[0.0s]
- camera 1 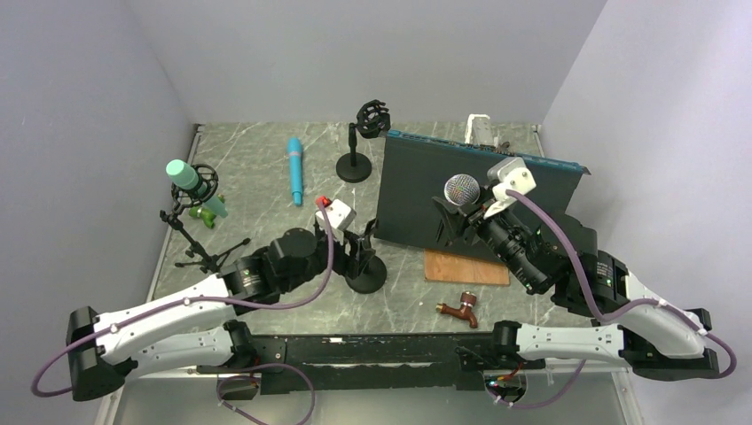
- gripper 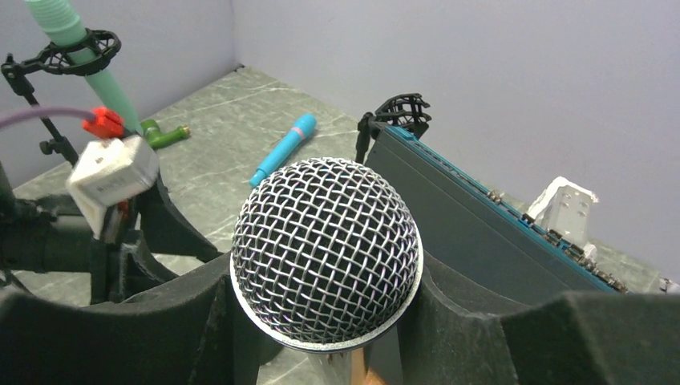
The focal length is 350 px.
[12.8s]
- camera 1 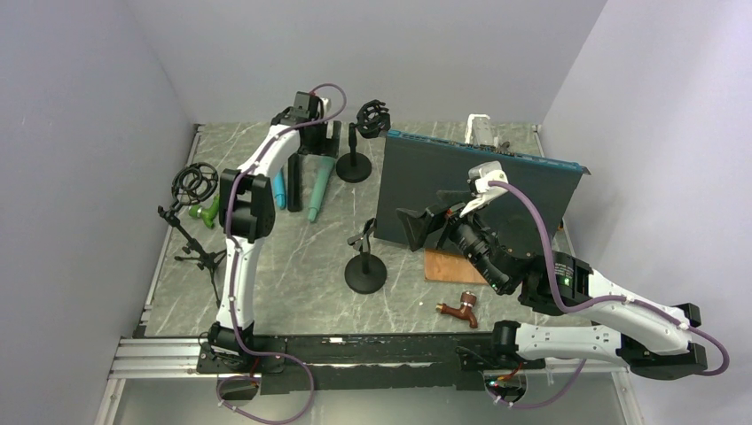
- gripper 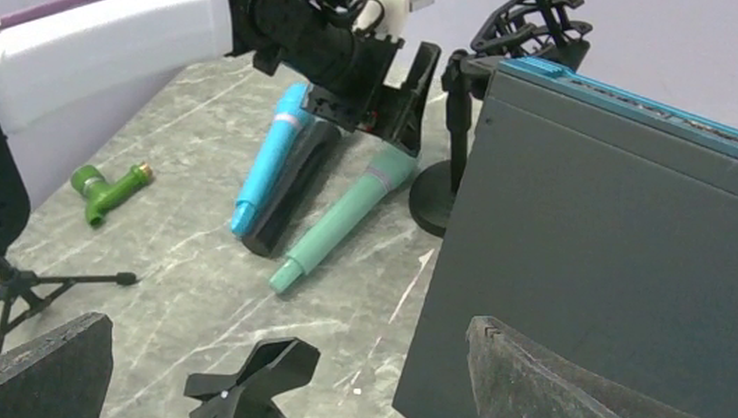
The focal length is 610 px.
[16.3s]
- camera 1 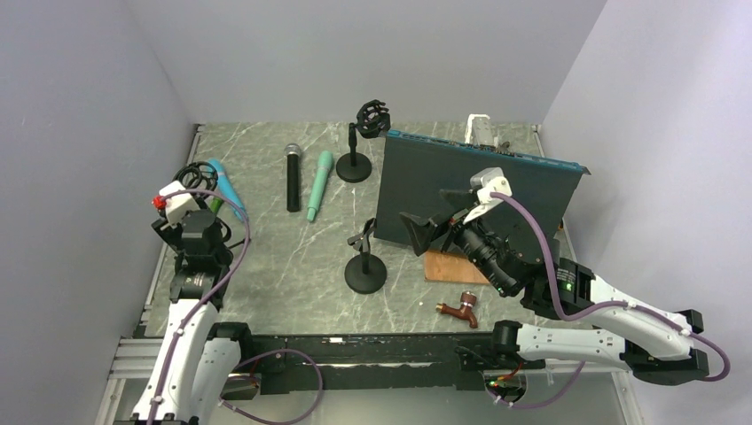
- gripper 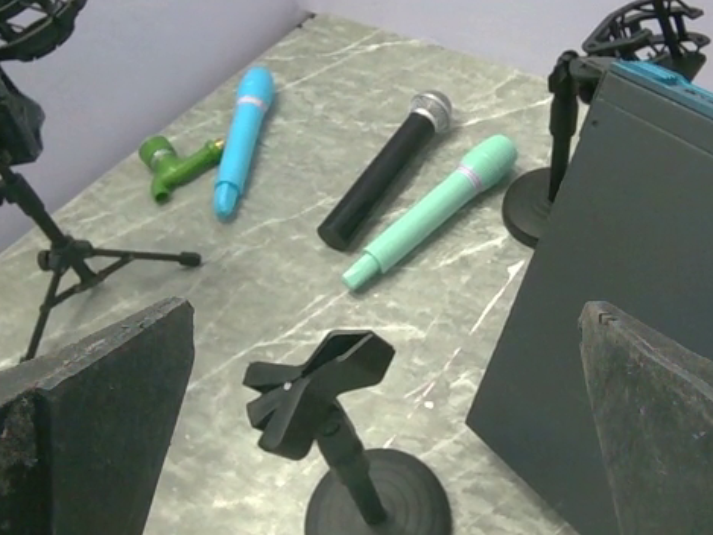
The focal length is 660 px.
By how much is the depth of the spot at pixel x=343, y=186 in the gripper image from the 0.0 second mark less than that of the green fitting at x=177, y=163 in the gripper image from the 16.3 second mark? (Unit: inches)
27.5 in
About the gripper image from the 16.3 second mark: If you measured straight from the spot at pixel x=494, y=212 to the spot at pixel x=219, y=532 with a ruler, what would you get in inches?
~15.5 in
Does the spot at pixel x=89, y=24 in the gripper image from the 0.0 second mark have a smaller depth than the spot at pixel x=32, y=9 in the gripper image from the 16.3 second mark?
no
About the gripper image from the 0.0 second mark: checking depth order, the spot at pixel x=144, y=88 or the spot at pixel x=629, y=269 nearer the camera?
the spot at pixel x=629, y=269
